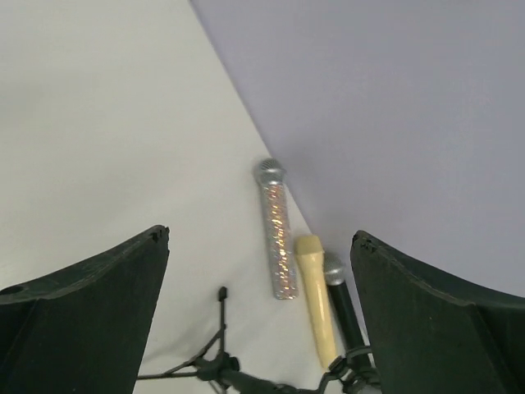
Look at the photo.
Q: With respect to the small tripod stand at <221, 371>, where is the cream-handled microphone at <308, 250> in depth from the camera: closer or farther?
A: Farther
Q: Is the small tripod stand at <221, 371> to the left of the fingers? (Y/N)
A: Y
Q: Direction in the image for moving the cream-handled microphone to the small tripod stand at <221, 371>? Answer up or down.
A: Down
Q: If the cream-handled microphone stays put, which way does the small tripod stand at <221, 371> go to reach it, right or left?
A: Right
